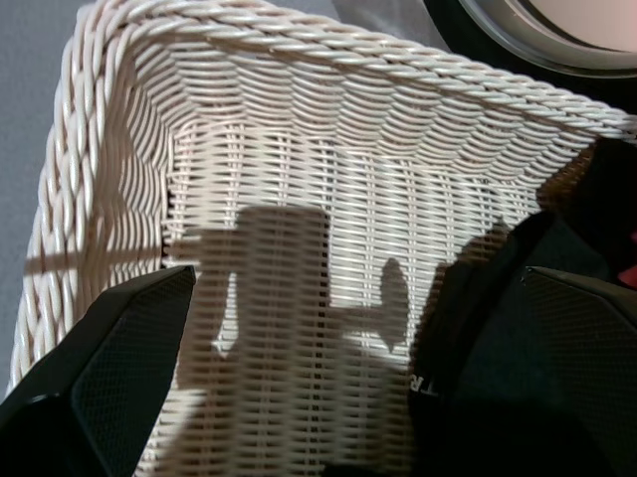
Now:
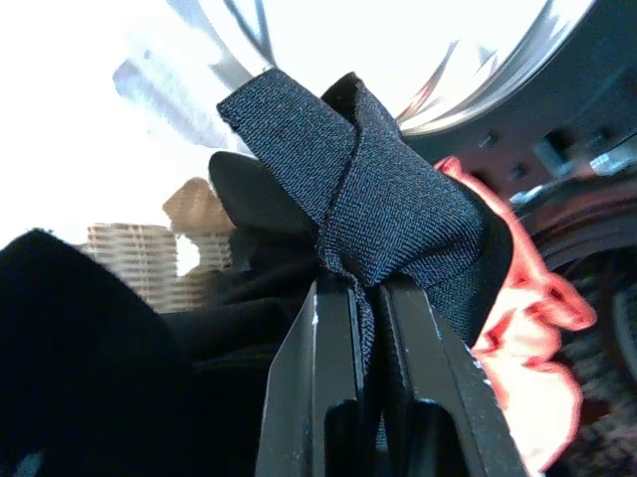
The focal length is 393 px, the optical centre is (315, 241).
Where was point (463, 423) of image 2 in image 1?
on the gripper
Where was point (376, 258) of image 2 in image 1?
moved
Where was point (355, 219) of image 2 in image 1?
moved
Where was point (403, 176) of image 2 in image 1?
moved
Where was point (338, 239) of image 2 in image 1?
moved
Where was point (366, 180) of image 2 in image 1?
moved
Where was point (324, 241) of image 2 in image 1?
moved
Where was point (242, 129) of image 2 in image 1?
moved
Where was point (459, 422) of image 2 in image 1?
on the gripper
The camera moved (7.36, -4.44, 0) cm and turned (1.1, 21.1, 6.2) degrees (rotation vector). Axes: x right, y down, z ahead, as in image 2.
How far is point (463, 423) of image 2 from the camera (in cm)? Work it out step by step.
In image 1: it moves with the camera, so can't triangulate
Depth ≈ 6.1 cm
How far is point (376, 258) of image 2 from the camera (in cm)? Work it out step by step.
In image 1: it moved, so can't triangulate
Depth ≈ 9.6 cm
